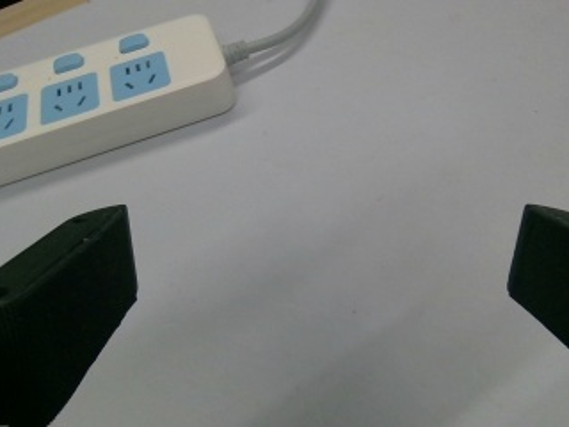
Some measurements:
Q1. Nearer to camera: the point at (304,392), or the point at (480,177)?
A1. the point at (304,392)

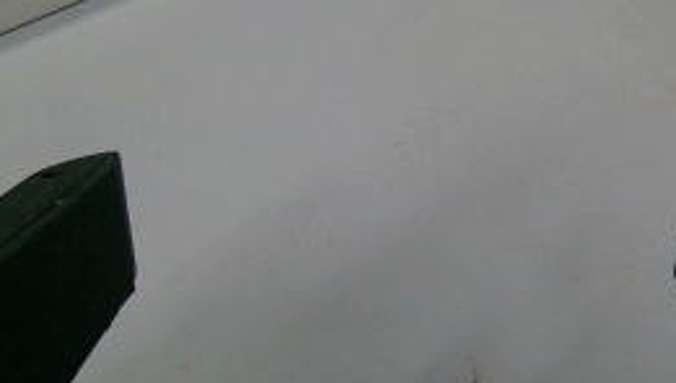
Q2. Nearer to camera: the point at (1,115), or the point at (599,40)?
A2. the point at (599,40)

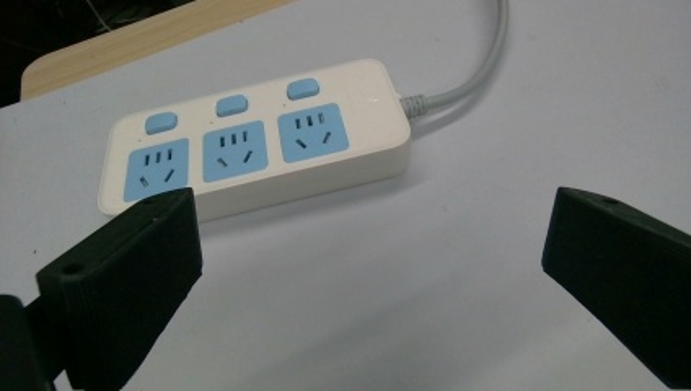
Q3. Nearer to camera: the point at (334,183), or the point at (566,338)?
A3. the point at (566,338)

